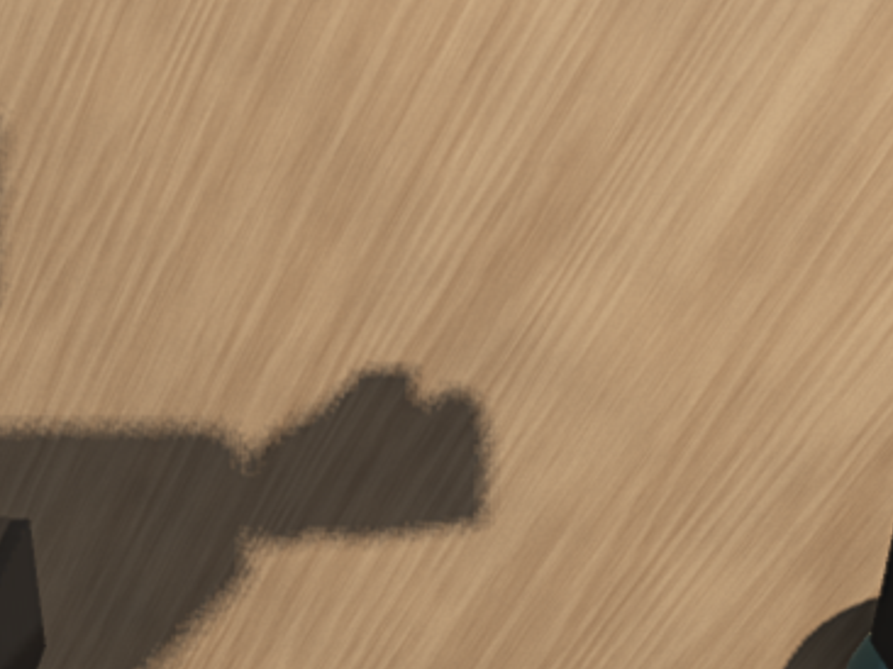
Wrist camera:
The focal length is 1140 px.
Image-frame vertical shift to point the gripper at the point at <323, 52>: up
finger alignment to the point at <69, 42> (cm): left 5.8, up 2.4
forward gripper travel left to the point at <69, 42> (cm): 12.3
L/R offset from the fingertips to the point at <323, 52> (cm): left 1.4
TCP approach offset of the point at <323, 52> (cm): 12.2
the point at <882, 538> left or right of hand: right
